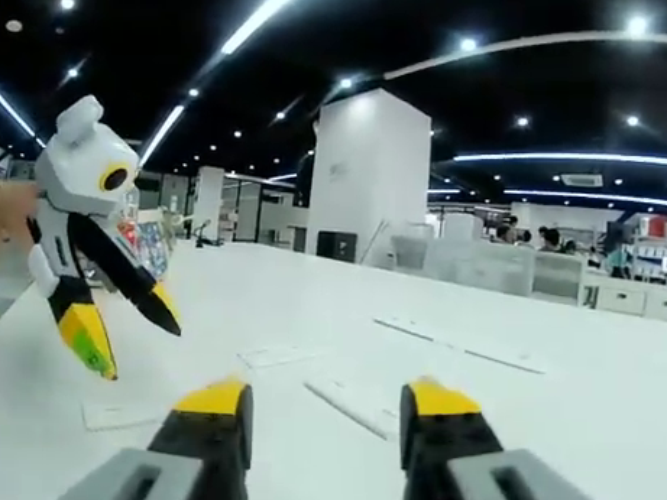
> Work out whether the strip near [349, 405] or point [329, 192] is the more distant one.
point [329, 192]
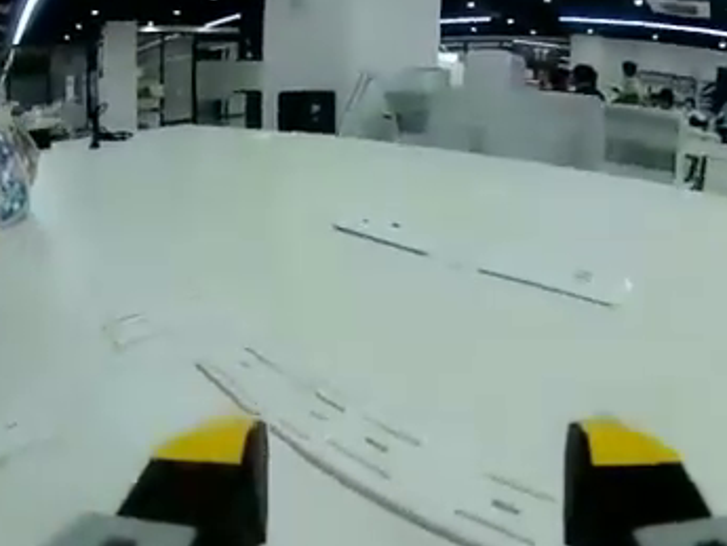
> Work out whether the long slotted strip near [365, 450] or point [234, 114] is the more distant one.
point [234, 114]
